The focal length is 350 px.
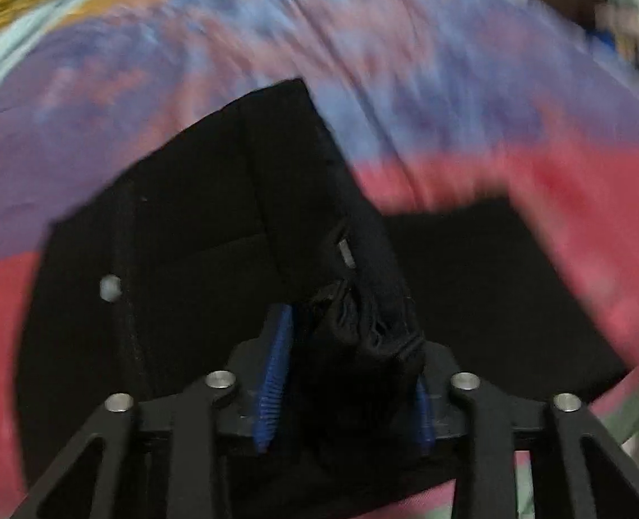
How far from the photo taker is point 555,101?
1.094 feet

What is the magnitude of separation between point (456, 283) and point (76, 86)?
53.6 cm

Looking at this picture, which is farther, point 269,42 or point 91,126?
point 269,42

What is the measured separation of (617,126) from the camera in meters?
0.32

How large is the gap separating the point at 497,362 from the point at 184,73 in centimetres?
43.3

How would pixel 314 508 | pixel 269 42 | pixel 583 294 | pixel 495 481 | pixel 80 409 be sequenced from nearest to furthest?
pixel 495 481 → pixel 314 508 → pixel 80 409 → pixel 583 294 → pixel 269 42

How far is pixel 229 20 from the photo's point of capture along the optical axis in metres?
0.43

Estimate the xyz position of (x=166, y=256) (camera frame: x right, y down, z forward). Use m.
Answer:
(-0.086, 0.000, 0.181)

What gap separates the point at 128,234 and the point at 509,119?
369 mm

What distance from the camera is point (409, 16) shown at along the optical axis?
17.17 inches

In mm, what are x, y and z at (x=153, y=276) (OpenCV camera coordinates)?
(-93, 11, 178)

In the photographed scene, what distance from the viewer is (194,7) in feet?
1.61

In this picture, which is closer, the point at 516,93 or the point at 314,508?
the point at 314,508

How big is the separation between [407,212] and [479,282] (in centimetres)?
7.0

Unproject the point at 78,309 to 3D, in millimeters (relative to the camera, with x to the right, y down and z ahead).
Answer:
(-155, 36, 182)

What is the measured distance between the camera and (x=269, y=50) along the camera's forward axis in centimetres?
37.8

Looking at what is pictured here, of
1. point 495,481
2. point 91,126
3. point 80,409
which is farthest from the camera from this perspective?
point 91,126

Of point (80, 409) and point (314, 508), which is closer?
point (314, 508)

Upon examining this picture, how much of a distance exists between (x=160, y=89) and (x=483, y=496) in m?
0.44

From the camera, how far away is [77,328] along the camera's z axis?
17.6 cm

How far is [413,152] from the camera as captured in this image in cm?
28.3

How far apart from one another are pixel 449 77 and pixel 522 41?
245 mm

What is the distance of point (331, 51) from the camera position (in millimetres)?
374
